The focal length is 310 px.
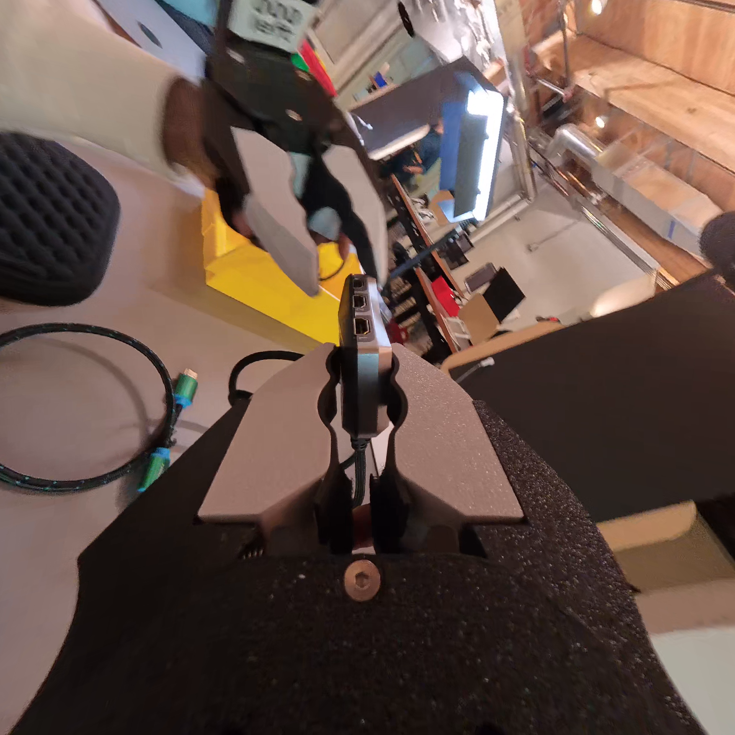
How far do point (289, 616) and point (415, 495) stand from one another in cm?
3.3

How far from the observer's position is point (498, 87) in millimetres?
4696

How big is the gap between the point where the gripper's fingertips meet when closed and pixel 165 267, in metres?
0.332

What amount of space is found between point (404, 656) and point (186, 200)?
55.5 cm

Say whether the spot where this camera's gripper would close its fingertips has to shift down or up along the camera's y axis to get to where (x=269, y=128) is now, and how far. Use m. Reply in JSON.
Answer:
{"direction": "up", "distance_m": 0.122}

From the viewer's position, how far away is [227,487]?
0.224ft

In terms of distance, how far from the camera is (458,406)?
0.305ft

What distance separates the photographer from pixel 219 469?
0.237 ft

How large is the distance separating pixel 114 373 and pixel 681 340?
2.356ft

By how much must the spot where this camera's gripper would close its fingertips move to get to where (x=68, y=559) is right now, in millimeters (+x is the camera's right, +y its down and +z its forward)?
(-182, 126, 45)

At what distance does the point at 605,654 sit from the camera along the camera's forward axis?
4.3 centimetres

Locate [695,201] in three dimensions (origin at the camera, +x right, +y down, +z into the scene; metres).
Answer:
(2.821, -1.431, 2.654)

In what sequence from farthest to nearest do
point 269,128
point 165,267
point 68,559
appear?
point 165,267 → point 68,559 → point 269,128

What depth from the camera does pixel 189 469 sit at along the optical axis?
72 mm

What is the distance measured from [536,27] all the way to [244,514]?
624.3cm

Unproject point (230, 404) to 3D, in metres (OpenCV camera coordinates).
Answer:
(-0.151, 0.041, 0.340)

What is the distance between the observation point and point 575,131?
142.81 inches

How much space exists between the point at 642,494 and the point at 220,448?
0.525m

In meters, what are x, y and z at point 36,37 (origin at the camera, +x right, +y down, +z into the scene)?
(-0.185, -0.184, 0.172)

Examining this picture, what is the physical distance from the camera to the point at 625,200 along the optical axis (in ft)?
10.434

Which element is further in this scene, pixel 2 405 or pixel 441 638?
pixel 2 405

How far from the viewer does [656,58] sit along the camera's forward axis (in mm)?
3036

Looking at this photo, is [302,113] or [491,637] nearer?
[491,637]

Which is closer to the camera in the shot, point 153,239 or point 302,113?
point 302,113

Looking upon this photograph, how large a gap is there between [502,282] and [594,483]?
1.740 m

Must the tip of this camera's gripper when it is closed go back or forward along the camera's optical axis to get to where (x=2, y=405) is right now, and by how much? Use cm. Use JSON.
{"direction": "forward", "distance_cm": 5.2}

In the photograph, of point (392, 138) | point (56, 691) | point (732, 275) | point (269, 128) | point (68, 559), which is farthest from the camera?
point (732, 275)
